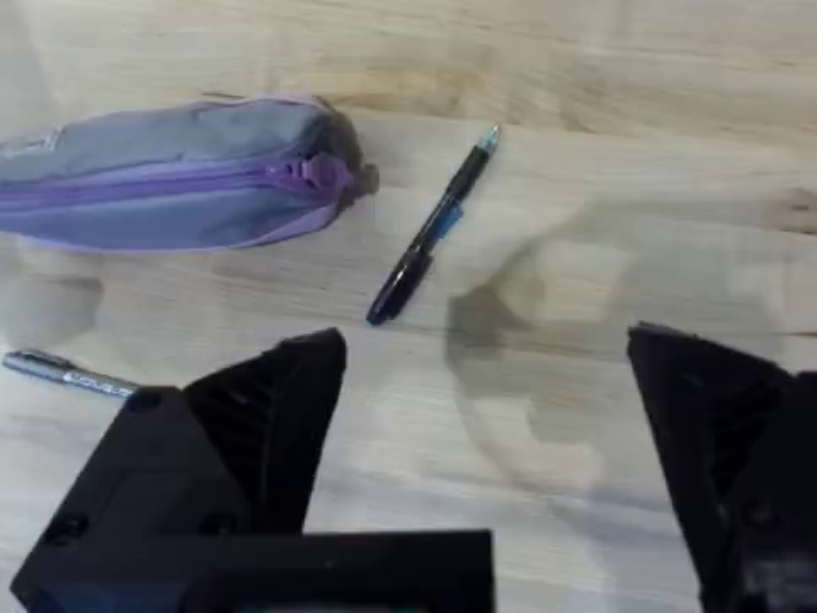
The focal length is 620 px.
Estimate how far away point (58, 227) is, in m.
0.33
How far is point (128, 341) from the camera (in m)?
0.41
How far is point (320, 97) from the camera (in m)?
0.39
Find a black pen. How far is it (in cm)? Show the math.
Pixel: (429, 230)
Endpoints: (376, 324), (499, 127)
Apparent size = sqrt((499 - 376)^2 + (324 - 127)^2) = 232 px
Actual size: about 14.2 cm
Depth = focal length * actual size / apparent size = 620 * 14.2 / 232 = 37.9 cm
